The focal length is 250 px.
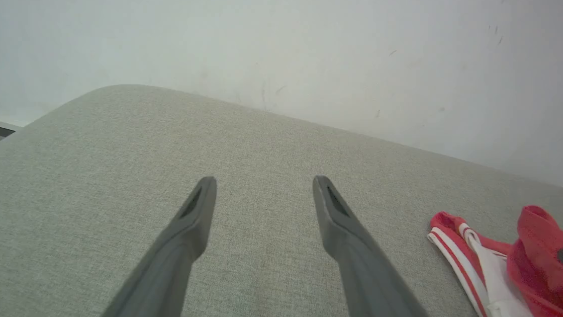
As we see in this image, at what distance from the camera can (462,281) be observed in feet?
0.708

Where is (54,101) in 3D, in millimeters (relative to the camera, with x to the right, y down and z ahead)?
(-655, -162, 669)

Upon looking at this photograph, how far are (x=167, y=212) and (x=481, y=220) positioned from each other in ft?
1.100

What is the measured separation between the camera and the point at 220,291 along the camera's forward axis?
0.182 m

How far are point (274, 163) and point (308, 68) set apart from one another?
0.993 ft

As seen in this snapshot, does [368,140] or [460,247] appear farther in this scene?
[368,140]

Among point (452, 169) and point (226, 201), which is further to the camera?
point (452, 169)

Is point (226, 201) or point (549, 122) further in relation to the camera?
point (549, 122)

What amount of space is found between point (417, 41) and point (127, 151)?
20.50 inches

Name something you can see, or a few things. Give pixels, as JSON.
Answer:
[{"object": "garment", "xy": [536, 274]}]

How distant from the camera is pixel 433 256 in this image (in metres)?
0.236

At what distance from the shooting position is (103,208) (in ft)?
0.711

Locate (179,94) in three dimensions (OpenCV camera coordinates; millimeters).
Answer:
(-190, -119, 449)

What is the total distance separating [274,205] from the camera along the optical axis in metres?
0.248

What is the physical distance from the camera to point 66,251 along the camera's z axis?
0.184 metres

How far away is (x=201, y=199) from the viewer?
0.087m

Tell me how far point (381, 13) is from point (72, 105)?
1.776 feet

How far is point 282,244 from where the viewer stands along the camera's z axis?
217 mm
